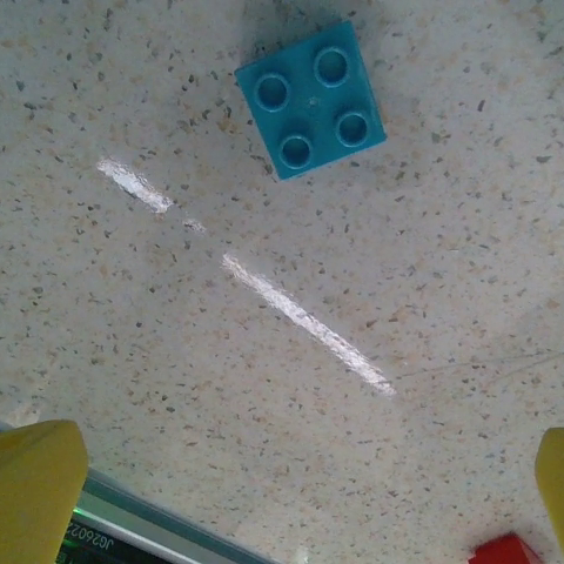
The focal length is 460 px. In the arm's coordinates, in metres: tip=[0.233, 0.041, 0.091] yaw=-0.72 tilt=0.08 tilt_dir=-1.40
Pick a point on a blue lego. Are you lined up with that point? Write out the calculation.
Blue lego: at (309, 96)
Where the gripper would land: (297, 262)
Offset right in the picture ~ 0.003 m
Offset up in the picture ~ 0.059 m
Picture right, in the arm's axes = (cos(yaw), sin(yaw)) = (cos(-0.72), sin(-0.72)) = (0.752, -0.659)
Picture up, in the arm's axes = (-sin(yaw), cos(yaw)) = (0.659, 0.752)
Move = offset right * picture right + offset up * picture up = 0.003 * (0.752, -0.659) + 0.059 * (0.659, 0.752) = (0.041, 0.042) m
New position = tip + move = (0.233, 0.041) + (0.041, 0.042) = (0.274, 0.083) m
Distance to move = sqrt(0.041**2 + 0.042**2) = 0.059 m
Lined up (within 0.02 m)? 0.059 >= 0.02, so no
